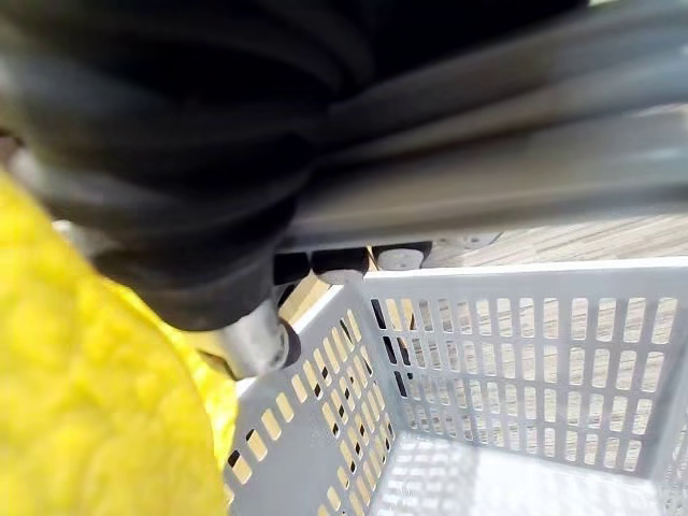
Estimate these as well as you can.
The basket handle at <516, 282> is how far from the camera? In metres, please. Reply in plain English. The camera is 0.220 metres from the basket handle at <516, 282>.
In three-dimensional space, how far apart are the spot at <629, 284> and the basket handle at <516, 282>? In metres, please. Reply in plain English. Around 0.059 metres, point to point.
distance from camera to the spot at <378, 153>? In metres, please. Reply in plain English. That's 0.063 metres.
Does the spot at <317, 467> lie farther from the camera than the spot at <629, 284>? Yep
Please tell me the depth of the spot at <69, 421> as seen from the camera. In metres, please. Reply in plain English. Depth: 0.060 metres.
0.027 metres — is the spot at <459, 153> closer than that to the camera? Nope
